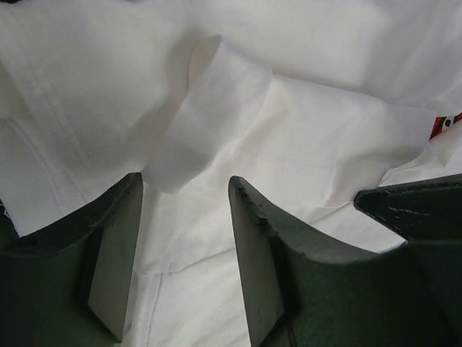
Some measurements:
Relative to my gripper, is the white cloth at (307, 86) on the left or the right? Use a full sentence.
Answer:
The white cloth at (307, 86) lies to the gripper's right.
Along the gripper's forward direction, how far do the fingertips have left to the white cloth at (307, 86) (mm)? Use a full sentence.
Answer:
For the fingertips to be even with the white cloth at (307, 86), the arm must advance 52 mm.
